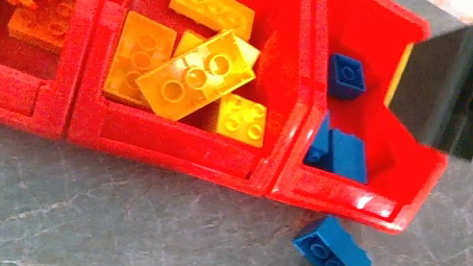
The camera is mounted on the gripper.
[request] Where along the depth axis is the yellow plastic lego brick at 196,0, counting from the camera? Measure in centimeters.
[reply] 31.4 centimeters
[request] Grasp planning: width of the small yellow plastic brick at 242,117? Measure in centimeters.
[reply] 3.1 centimeters
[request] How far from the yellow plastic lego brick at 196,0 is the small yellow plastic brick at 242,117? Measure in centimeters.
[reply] 12.0 centimeters
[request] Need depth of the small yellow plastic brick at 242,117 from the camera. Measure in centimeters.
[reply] 26.0 centimeters
